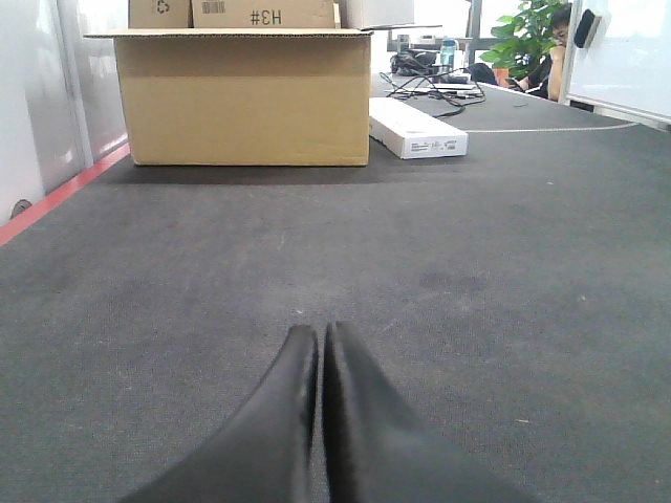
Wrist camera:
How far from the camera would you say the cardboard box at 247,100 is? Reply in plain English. The range from the camera to the cardboard box at 247,100 is 94 cm.
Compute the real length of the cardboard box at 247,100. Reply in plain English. The actual length of the cardboard box at 247,100 is close to 44 cm.
